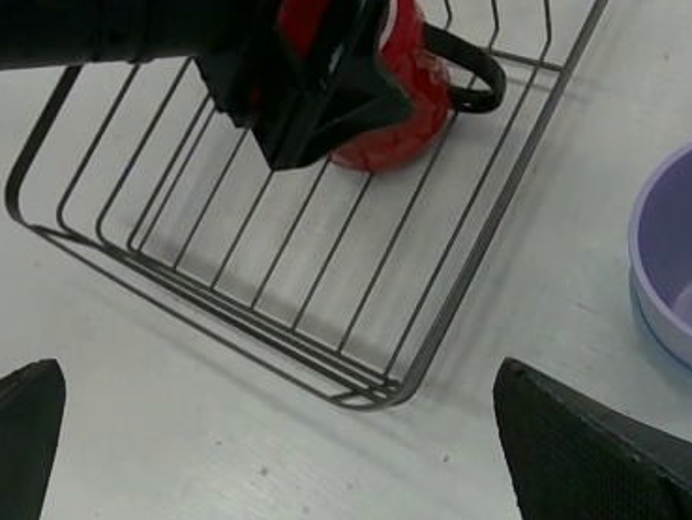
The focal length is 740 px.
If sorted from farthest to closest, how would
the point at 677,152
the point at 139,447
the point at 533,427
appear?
the point at 139,447
the point at 677,152
the point at 533,427

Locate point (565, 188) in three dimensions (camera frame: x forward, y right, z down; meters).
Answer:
(0.406, 0.117, -0.038)

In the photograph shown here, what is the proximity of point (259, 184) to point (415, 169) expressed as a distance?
0.329 ft

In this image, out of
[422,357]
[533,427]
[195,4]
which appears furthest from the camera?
[422,357]

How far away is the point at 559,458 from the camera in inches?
4.33

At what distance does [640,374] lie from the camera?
368mm

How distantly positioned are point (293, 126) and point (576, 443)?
8.81 inches

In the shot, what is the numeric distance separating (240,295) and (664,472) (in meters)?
0.380

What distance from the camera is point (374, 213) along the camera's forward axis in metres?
0.437

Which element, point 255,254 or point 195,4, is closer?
point 195,4

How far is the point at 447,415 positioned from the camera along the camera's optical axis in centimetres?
39.1

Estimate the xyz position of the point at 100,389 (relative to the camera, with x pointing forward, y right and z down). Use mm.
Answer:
(462, -158, 83)

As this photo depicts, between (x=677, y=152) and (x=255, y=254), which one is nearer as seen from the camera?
(x=677, y=152)

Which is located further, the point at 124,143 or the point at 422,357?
the point at 124,143

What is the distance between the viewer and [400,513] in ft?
1.260

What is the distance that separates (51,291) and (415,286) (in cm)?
25.7

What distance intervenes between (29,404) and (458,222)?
12.72 inches

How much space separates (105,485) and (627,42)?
39.8 centimetres

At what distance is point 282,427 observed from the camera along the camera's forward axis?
0.417m

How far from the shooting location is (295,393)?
0.420m

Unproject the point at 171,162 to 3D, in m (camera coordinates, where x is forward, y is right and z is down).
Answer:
(0.494, -0.119, -0.066)

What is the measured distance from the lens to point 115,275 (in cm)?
48.4

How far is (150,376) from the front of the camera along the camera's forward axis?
0.453 metres
